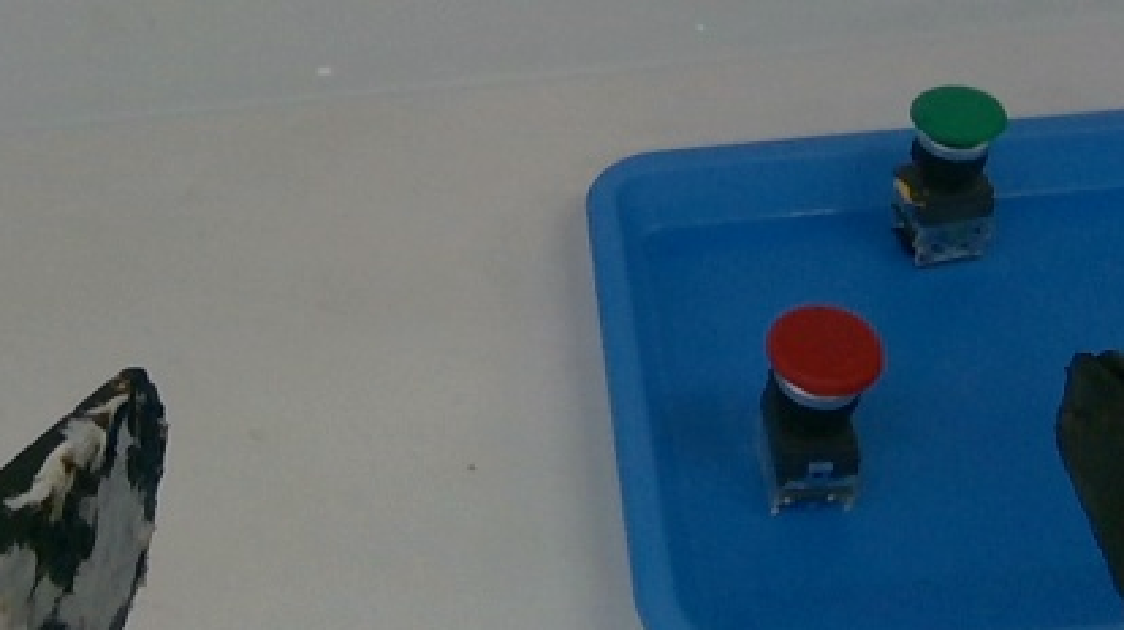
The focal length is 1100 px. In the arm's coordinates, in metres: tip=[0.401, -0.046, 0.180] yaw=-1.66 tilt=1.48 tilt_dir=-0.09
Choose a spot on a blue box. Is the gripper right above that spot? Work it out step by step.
Blue box: pixel (718, 541)
Going straight down, the gripper lands: below the image
Error right in the image ~ 0.042 m
Error up in the image ~ 0.165 m
Image right, in the arm's axes = (cos(yaw), sin(yaw)) = (cos(-1.66), sin(-1.66)) = (-0.089, -0.996)
Image up, in the arm's axes = (-sin(yaw), cos(yaw)) = (0.996, -0.089)
Move = error right * image right + error up * image up = 0.042 * (-0.089, -0.996) + 0.165 * (0.996, -0.089) = (0.161, -0.057) m
New position = tip + move = (0.401, -0.046) + (0.161, -0.057) = (0.562, -0.103) m
Distance to move = sqrt(0.161**2 + (-0.057)**2) = 0.171 m
Lined up (within 0.02 m)? 0.171 >= 0.02, so no
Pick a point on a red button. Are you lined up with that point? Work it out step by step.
Red button: pixel (823, 405)
Going straight down, the gripper lands: below the image
Error right in the image ~ 0.076 m
Error up in the image ~ 0.172 m
Image right, in the arm's axes = (cos(yaw), sin(yaw)) = (cos(-1.66), sin(-1.66)) = (-0.089, -0.996)
Image up, in the arm's axes = (-sin(yaw), cos(yaw)) = (0.996, -0.089)
Move = error right * image right + error up * image up = 0.076 * (-0.089, -0.996) + 0.172 * (0.996, -0.089) = (0.165, -0.091) m
New position = tip + move = (0.401, -0.046) + (0.165, -0.091) = (0.566, -0.137) m
Distance to move = sqrt(0.165**2 + (-0.091)**2) = 0.188 m
Lined up (within 0.02 m)? 0.188 >= 0.02, so no
